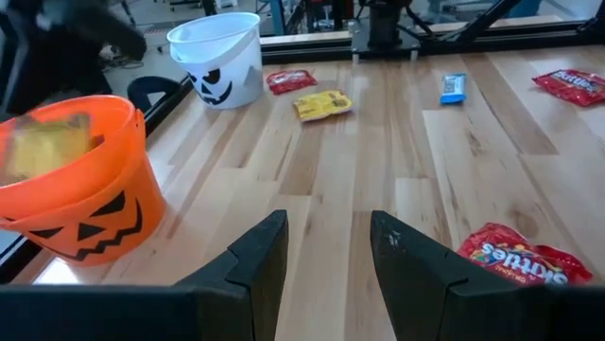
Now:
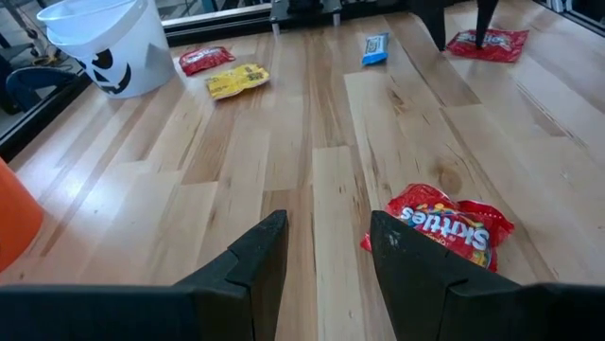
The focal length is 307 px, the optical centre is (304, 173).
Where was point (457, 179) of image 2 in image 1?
[534, 224]
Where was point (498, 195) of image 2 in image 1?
[576, 245]
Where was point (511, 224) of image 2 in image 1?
[590, 273]
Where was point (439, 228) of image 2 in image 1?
[519, 267]
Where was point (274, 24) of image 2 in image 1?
[355, 54]
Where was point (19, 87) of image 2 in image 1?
[136, 91]
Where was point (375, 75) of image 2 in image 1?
[453, 114]
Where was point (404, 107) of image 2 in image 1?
[481, 149]
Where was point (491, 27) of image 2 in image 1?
[570, 74]
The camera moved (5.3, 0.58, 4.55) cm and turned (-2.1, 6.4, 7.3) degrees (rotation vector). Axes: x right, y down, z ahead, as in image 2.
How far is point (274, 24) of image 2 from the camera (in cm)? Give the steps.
Match in image 1: (355, 54)
Lens distortion: small
With the camera's turn undone = (355, 54) rotated by (2.1, -6.4, -7.3) degrees = (305, 39)
Parallax in x = 305 - 274 = 31 px
Pixels from centre = 305 - 304 = 1 px
Depth = (focal length * move right - pixels from centre * move ahead) / parallax = (307 * 5.3 - 1 * 4.55) / 31 = (1627.1 - 4.55) / 31 = 1622.55 / 31 = 52.3 cm
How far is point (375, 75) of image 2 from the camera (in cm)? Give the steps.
Match in image 1: (453, 114)
Lens distortion: small
With the camera's turn undone = (453, 114) rotated by (2.1, -6.4, -7.3) degrees = (405, 89)
Parallax in x = 405 - 375 = 30 px
Pixels from centre = 405 - 304 = 101 px
Depth = (focal length * move right - pixels from centre * move ahead) / parallax = (307 * 5.3 - 101 * 4.55) / 30 = (1627.1 - 459.55) / 30 = 1167.55 / 30 = 38.9 cm
